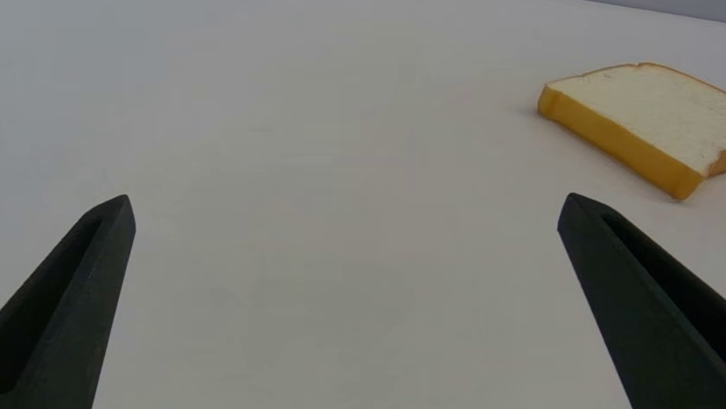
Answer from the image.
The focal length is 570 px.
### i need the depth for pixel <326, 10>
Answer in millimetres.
496 millimetres

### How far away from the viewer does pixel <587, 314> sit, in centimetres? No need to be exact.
27 centimetres

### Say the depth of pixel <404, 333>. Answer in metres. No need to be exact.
0.24 metres

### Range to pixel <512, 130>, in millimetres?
392 millimetres

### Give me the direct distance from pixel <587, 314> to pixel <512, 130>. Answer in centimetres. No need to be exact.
16 centimetres

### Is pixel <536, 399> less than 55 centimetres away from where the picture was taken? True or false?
true

